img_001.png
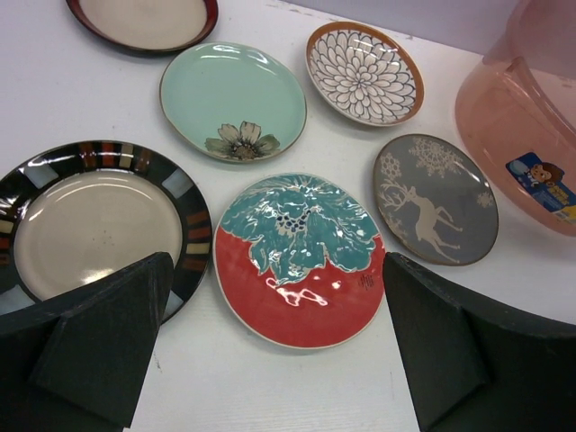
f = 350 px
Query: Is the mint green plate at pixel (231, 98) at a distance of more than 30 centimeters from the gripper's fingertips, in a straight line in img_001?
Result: Yes.
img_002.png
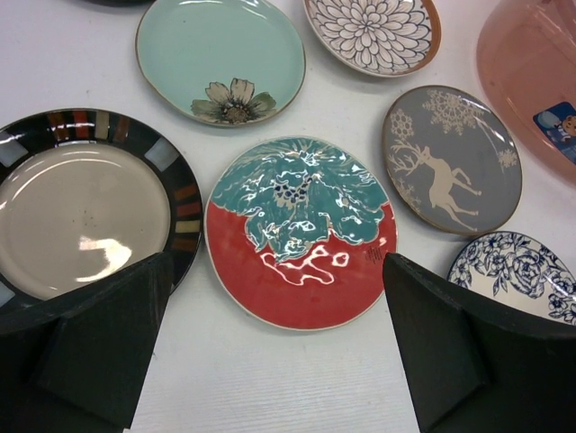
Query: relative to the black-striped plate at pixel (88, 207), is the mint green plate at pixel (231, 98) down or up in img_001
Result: up
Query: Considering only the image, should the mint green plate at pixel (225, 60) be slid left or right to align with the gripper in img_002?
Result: right
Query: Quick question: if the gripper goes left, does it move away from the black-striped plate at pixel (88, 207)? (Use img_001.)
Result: No.
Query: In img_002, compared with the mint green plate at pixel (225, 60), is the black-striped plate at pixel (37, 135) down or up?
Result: down
